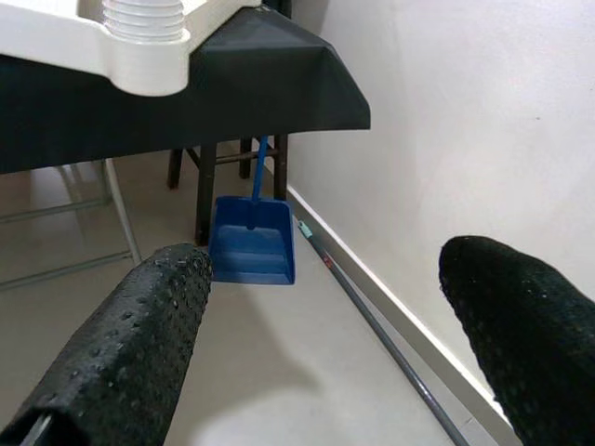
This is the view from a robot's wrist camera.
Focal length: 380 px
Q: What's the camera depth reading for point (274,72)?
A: 437 mm.
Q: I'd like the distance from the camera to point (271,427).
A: 801 mm.
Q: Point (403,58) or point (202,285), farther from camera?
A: Point (403,58).
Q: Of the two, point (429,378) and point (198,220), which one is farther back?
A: Point (198,220).
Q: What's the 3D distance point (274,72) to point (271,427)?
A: 711 mm.
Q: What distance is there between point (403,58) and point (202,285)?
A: 847 mm.
